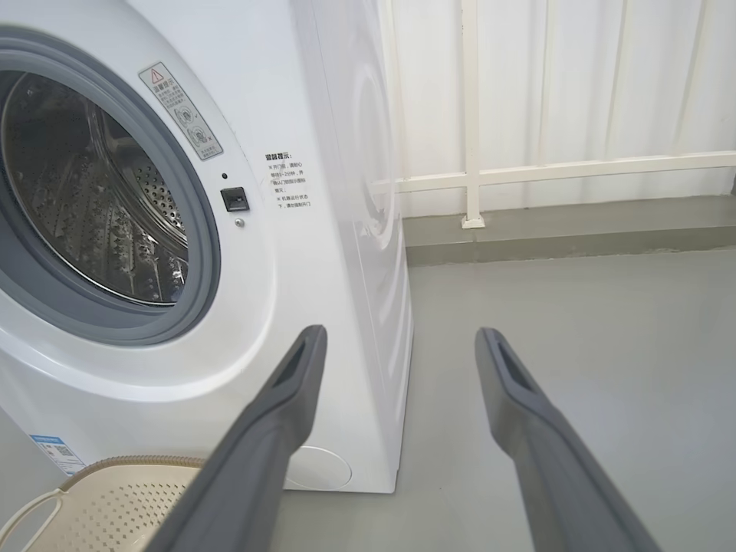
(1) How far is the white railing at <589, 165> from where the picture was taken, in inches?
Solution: 39.1in
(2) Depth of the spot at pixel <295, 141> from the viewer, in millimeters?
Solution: 295mm
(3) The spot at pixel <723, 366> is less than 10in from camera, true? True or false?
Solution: false
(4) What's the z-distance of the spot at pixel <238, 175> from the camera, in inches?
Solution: 13.2in
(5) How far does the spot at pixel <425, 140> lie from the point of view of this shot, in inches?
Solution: 41.9in
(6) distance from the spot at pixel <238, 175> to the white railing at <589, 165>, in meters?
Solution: 1.003m
